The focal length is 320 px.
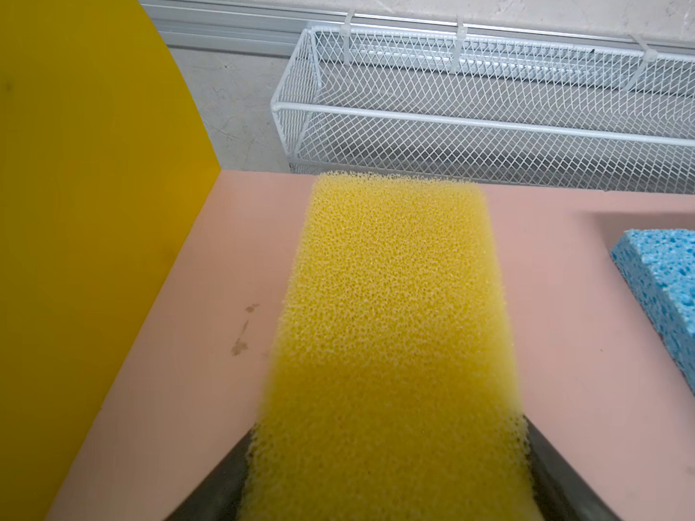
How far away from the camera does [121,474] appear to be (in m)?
0.104

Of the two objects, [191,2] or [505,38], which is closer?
[505,38]

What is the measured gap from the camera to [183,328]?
130 mm

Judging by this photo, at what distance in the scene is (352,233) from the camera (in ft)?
0.322

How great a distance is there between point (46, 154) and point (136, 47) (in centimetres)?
5.0

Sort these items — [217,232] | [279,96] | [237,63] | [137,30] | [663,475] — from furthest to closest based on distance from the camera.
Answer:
[237,63] → [279,96] → [217,232] → [137,30] → [663,475]

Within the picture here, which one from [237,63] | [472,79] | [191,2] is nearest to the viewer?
[472,79]

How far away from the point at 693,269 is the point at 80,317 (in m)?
0.215

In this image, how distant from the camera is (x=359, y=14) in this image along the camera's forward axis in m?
0.268

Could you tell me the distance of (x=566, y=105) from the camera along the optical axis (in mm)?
267

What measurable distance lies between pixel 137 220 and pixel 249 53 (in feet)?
0.799

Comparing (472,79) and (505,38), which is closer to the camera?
(505,38)

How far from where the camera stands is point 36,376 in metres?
0.095

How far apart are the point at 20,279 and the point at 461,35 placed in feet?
0.929

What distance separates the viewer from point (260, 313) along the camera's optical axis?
5.15 inches

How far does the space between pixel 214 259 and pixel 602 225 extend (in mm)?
183

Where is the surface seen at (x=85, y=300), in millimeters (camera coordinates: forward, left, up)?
(107, 75, -11)

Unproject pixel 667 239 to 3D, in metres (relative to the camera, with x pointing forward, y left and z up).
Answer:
(0.122, -0.139, 0.008)

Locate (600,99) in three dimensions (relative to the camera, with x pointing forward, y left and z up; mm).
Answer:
(258, -228, 135)

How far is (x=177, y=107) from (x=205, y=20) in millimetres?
202

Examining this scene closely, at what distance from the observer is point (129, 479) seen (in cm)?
10.3

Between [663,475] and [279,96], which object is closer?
[663,475]

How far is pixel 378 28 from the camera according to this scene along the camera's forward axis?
0.252 m
